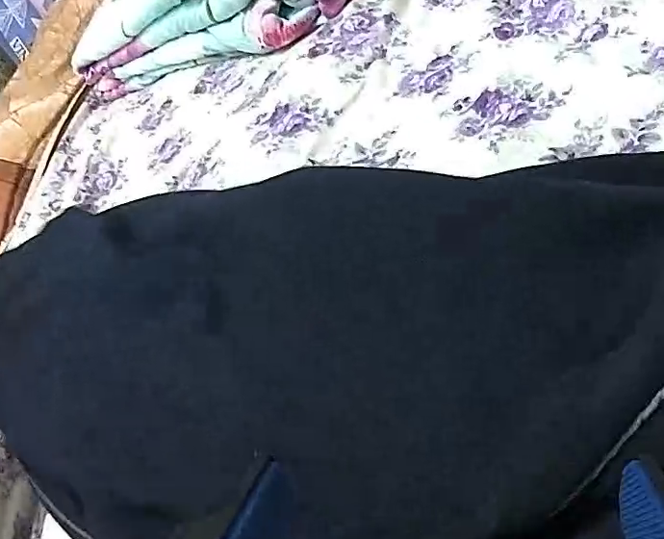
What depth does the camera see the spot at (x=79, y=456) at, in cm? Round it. Roughly 27 cm.
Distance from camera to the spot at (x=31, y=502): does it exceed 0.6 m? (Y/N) N
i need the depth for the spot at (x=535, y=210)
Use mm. 206 mm, roughly.
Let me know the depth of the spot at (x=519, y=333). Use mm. Looks like 192 mm.
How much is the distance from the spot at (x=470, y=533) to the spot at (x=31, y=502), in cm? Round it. Approximately 32 cm.
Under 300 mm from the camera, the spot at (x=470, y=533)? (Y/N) Y
